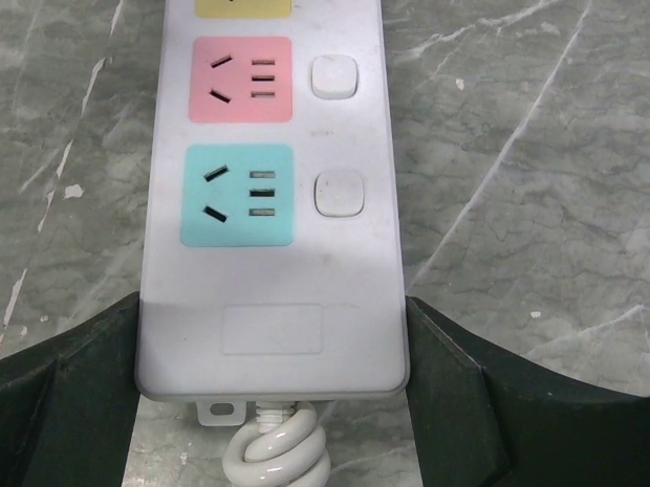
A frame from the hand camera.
Question: Suppose the wrist-camera picture is spun 180 degrees. Of the white plastic power strip or the pink block at 241,72, which ends up closer to the image's bottom?
Answer: the pink block

Question: Treating the image as a 2D array with row 0 at the bottom, is the socket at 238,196 in a lower-numbered row than the white plastic power strip?
Answer: no

